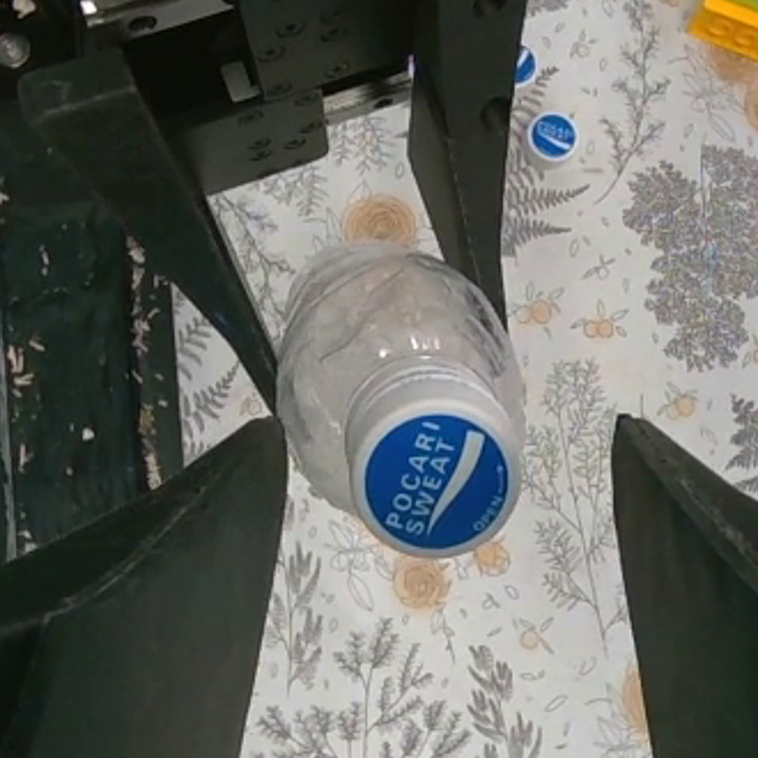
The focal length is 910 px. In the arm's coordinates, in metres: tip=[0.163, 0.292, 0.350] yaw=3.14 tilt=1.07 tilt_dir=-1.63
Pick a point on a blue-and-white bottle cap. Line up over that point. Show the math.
Blue-and-white bottle cap: pixel (435, 449)
Spot straight below the gripper: (448, 437)
Gap right in the image ≈ -0.002 m
Gap up in the image ≈ -0.002 m
Image right, in the arm's axes = (cos(yaw), sin(yaw)) = (cos(3.14), sin(3.14)) = (-1.000, 0.002)
Image up, in the arm's axes = (-sin(yaw), cos(yaw)) = (-0.002, -1.000)
Move = gap right * image right + gap up * image up = -0.002 * (-1.000, 0.002) + (-0.002) * (-0.002, -1.000) = (0.002, 0.002) m
Target = tip + move = (0.163, 0.292) + (0.002, 0.002) = (0.165, 0.294) m
Distance to move = sqrt(0.002^2 + 0.002^2) = 0.003 m
Lined up to begin with (within 0.02 m)? 0.003 < 0.02, so yes
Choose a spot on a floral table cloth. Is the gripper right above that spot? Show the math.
Floral table cloth: pixel (449, 710)
Spot straight below the gripper: (448, 437)
Gap right in the image ≈ 0.030 m
Gap up in the image ≈ -0.115 m
Image right, in the arm's axes = (cos(yaw), sin(yaw)) = (cos(3.14), sin(3.14)) = (-1.000, 0.002)
Image up, in the arm's axes = (-sin(yaw), cos(yaw)) = (-0.002, -1.000)
Move = gap right * image right + gap up * image up = 0.030 * (-1.000, 0.002) + (-0.115) * (-0.002, -1.000) = (-0.030, 0.115) m
Target = tip + move = (0.163, 0.292) + (-0.030, 0.115) = (0.133, 0.407) m
Distance to move = sqrt((-0.030)^2 + 0.115^2) = 0.119 m
Lined up (within 0.02 m)? 0.119 >= 0.02, so no
